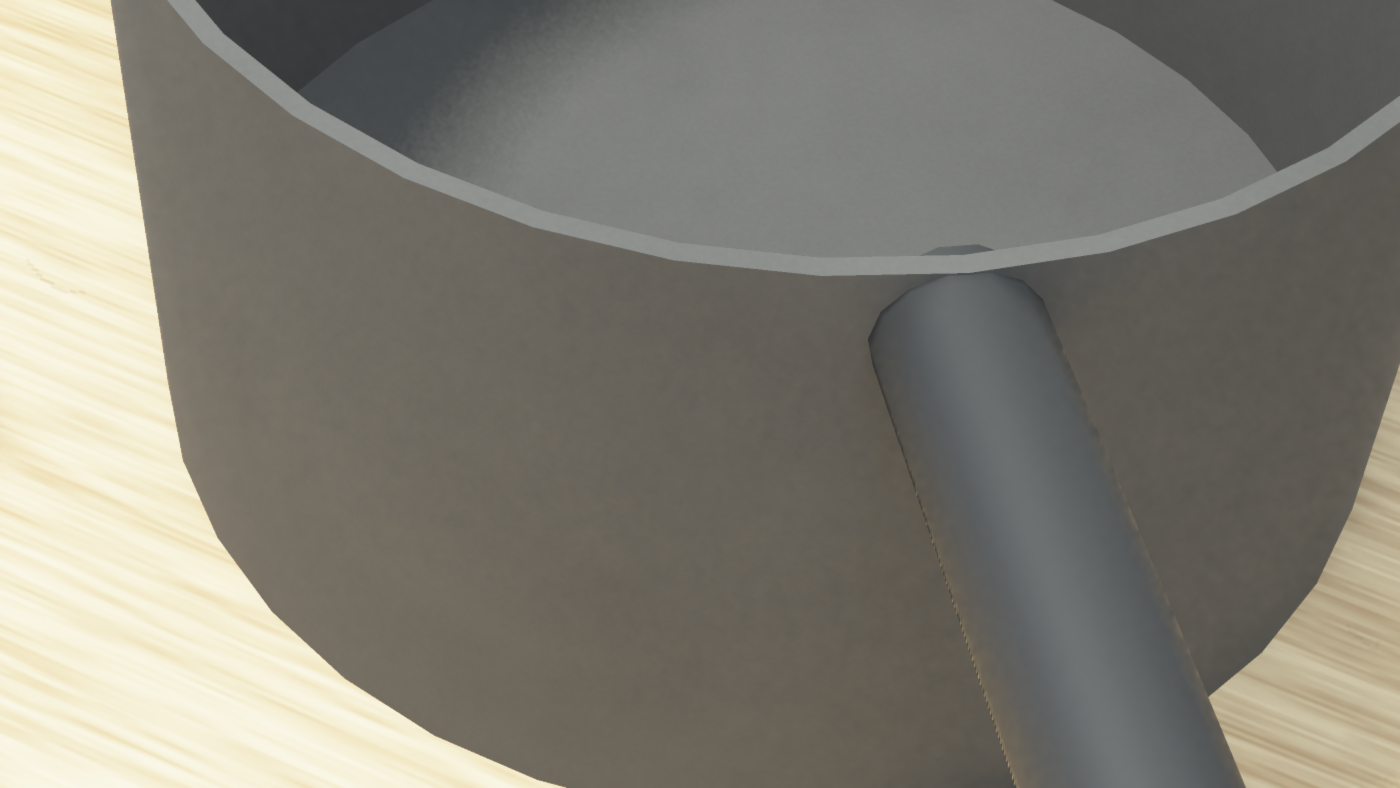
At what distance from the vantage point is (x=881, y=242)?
55.8 cm

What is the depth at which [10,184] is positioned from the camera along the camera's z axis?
56.4 centimetres

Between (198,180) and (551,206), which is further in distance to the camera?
(551,206)

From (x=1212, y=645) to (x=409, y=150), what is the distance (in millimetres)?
165

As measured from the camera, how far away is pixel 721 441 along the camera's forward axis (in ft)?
1.382

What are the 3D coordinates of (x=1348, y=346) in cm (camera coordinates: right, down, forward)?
(8.7, -0.6, 45.5)

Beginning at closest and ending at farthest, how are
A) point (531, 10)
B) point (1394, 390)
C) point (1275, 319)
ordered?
point (1275, 319) < point (1394, 390) < point (531, 10)

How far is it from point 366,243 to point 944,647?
0.098 m

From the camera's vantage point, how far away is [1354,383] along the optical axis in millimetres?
468

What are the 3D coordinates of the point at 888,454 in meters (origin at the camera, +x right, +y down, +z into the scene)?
(0.024, 0.008, 0.423)

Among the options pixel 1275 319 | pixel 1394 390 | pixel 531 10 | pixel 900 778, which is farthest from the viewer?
pixel 531 10

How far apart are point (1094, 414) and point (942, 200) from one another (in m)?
0.144

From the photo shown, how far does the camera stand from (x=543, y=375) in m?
0.420

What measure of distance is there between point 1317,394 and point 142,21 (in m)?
0.164

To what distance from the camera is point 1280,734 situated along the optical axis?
0.498m

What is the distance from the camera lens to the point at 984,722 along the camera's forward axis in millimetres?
472

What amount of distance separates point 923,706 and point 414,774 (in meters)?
0.076

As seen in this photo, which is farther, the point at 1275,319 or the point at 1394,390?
the point at 1394,390

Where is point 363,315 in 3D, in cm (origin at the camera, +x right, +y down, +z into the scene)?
(-4.3, -1.0, 43.0)

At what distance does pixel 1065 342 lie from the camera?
1.353 ft

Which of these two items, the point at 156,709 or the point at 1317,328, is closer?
the point at 1317,328

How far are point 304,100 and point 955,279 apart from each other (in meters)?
0.083

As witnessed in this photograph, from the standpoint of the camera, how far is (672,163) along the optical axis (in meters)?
0.568
